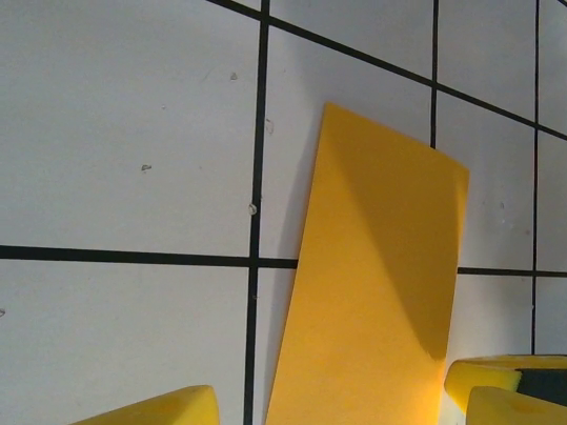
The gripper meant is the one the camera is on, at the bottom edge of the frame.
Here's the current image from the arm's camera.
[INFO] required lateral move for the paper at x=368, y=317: Right.
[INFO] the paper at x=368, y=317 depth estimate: 7.7 inches.
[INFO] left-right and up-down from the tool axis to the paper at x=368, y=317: Right 0.6 inches, down 1.6 inches.
